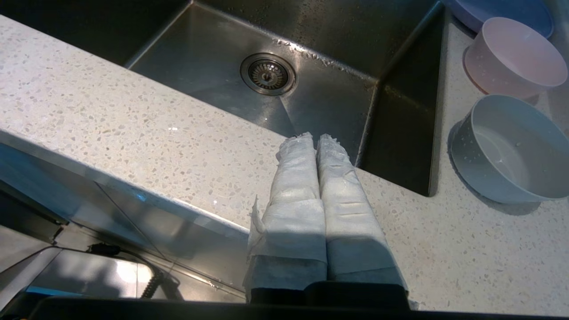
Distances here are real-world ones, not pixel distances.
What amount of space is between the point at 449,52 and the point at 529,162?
0.189 metres

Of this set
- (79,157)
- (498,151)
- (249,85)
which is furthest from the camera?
(249,85)

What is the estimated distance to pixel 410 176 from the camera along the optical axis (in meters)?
0.361

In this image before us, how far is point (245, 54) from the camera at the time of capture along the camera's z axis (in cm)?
63.8

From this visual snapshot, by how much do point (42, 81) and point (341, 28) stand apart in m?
0.534

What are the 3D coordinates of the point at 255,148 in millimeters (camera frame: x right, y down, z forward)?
(-27, -10, 265)

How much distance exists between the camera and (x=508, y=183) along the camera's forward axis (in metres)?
0.256

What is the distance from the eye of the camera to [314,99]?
2.038ft

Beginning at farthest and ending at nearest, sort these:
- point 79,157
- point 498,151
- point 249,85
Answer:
point 249,85
point 498,151
point 79,157

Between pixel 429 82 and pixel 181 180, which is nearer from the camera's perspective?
pixel 181 180

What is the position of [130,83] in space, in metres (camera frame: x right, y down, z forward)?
(-0.145, -0.072, 0.271)

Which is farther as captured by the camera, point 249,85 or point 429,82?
point 249,85

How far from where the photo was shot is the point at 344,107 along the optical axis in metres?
0.629

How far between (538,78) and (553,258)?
9.75 inches

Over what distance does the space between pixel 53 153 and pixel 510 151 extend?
465 mm

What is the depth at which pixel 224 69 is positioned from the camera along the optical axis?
0.606 m

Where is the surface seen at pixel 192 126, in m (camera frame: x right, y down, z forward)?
(-0.084, -0.031, 0.262)

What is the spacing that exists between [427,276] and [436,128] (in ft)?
0.624

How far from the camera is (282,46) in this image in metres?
0.676

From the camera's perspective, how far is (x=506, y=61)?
41.0 centimetres

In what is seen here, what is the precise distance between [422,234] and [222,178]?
186 millimetres

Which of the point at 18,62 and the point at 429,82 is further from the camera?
the point at 429,82

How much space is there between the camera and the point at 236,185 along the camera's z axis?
24.5cm
